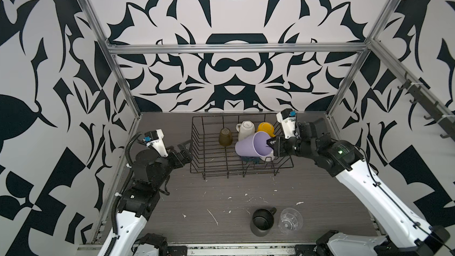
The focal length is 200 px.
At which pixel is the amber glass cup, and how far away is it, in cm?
(225, 137), 101.9 cm
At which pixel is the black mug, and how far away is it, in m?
(262, 219), 0.833 m
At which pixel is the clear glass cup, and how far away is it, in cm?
(291, 221), 83.2 cm
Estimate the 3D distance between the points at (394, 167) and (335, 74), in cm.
53.3
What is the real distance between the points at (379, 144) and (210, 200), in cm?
77.8
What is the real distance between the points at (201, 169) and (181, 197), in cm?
15.5
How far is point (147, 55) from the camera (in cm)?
100.1
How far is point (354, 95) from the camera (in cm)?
107.2
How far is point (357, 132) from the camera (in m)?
1.014
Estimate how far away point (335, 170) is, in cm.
48.4
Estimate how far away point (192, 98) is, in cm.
120.5
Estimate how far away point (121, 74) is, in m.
1.059
